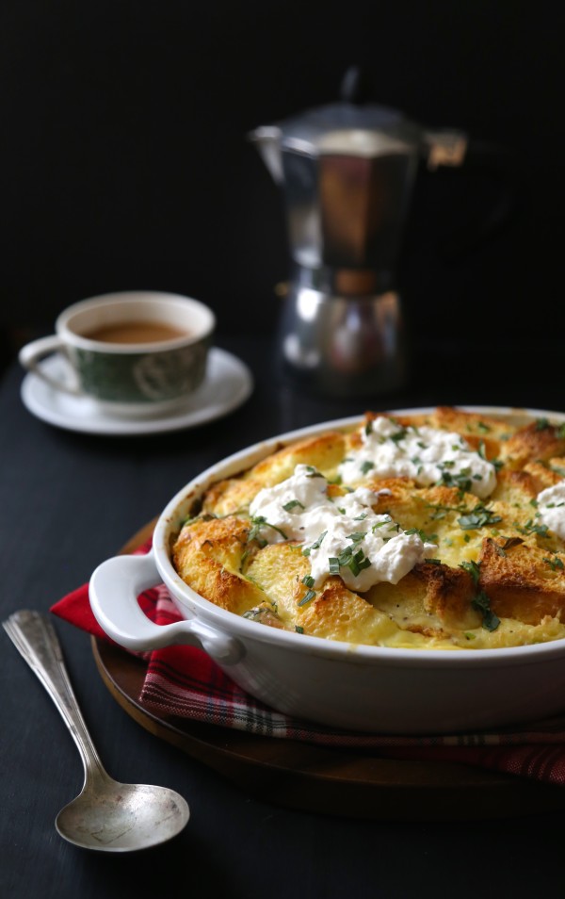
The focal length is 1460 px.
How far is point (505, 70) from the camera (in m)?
0.938
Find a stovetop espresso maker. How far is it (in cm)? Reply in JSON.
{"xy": [347, 236], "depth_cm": 90.6}
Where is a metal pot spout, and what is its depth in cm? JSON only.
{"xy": [269, 149], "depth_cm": 90.9}
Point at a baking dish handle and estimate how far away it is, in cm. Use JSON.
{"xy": [136, 624], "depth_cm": 64.7}
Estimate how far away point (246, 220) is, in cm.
101.1
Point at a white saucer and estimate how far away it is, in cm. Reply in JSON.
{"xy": [187, 415], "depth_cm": 91.2}
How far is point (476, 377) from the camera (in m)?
0.985
